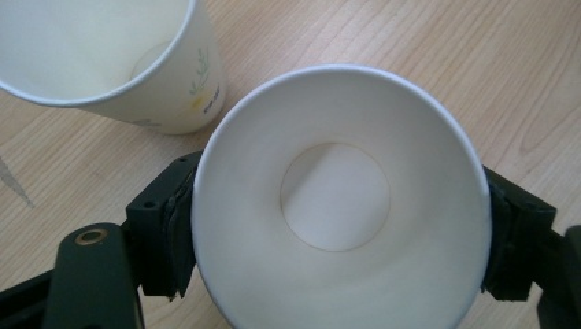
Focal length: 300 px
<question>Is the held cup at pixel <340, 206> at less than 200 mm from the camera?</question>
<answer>Yes</answer>
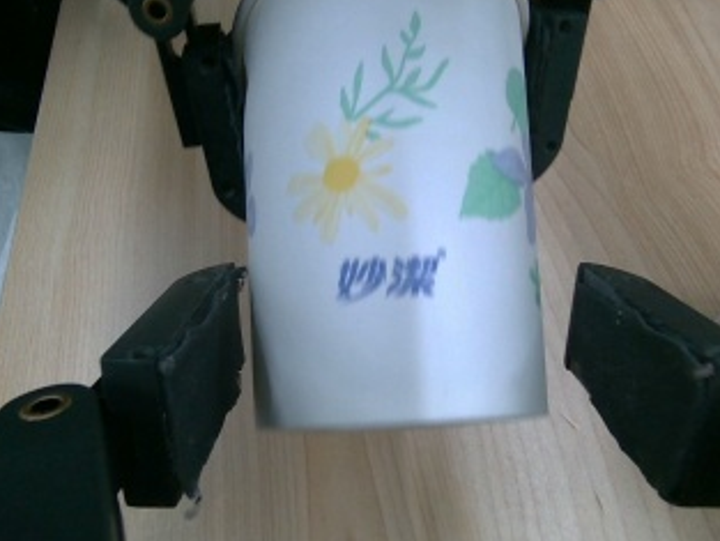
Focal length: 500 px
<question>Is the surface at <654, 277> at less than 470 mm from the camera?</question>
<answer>Yes</answer>
